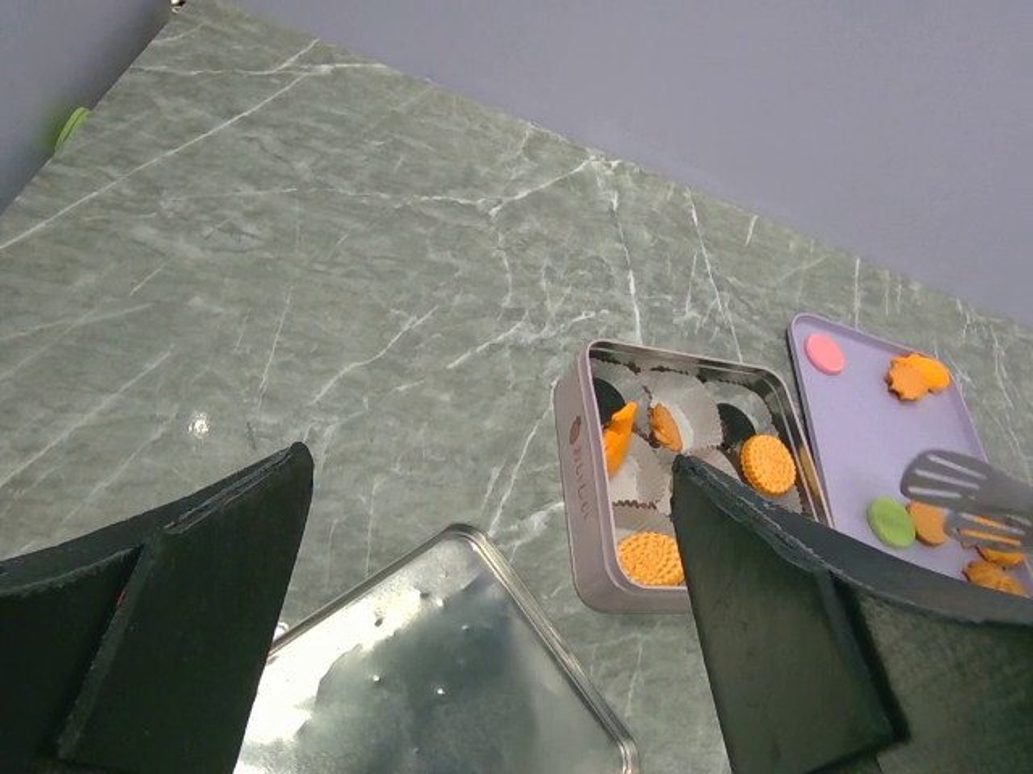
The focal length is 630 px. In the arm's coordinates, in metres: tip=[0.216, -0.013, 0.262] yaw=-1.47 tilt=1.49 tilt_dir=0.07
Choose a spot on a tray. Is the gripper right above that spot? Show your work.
Tray: pixel (436, 669)
Going straight down, the gripper lands at: (338, 663)
Error right in the picture ≈ 0.055 m
Error up in the picture ≈ 0.000 m
Picture right, in the arm's axes = (cos(yaw), sin(yaw)) = (cos(-1.47), sin(-1.47)) = (0.101, -0.995)
Picture up, in the arm's axes = (-sin(yaw), cos(yaw)) = (0.995, 0.101)
Move = error right × picture right + error up × picture up = 0.055 × (0.101, -0.995) + 0.000 × (0.995, 0.101) = (0.006, -0.055) m
Target = tip + move = (0.216, -0.013) + (0.006, -0.055) = (0.222, -0.068) m
Length of the move = √(0.006² + (-0.055)²) = 0.055 m
Lined up (within 0.02 m)? 0.055 ≥ 0.02, so no
